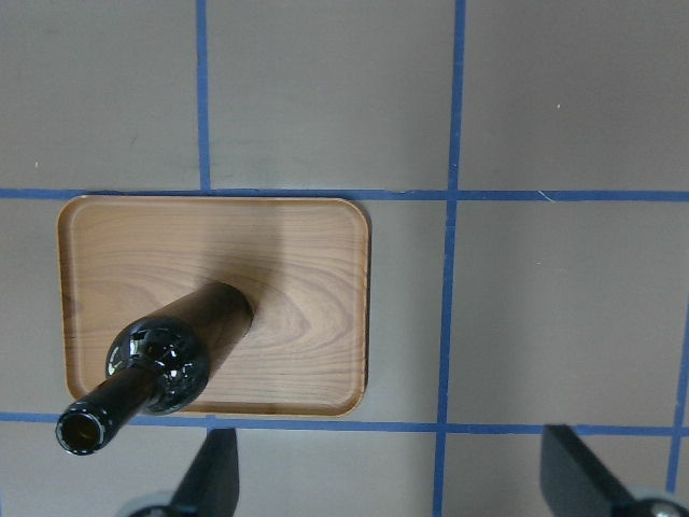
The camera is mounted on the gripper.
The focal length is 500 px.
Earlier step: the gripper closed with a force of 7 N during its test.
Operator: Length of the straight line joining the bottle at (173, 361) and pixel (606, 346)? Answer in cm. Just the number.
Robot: 41.4
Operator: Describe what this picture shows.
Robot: A dark brown bottle stands on a wooden tray on a grey surface marked with a grid of blue lines, with dark gripper fingers at the bottom edge.
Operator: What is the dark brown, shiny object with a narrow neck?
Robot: It is a glass bottle.
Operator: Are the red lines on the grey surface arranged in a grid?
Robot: The lines do form a grid, but they are blue, not red.
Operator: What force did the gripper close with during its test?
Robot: 7 N
